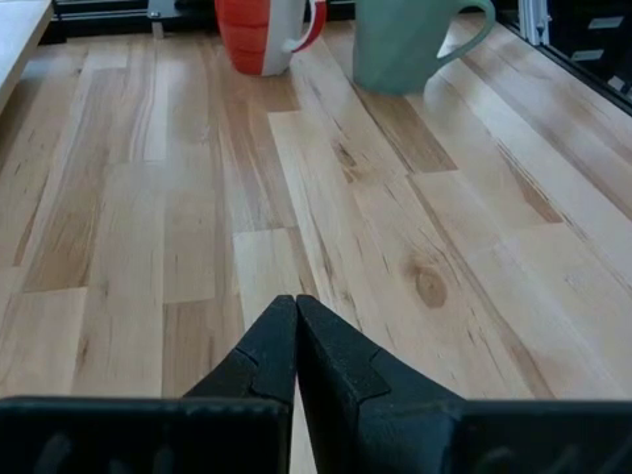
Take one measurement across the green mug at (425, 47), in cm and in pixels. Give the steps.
Actual size ~ 11.1 cm
Endpoints: (354, 47), (472, 47)
Apparent size = 472 - 354 = 118 px
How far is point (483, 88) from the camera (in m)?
0.408
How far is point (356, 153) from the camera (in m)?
0.336
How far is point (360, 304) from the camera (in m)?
0.238
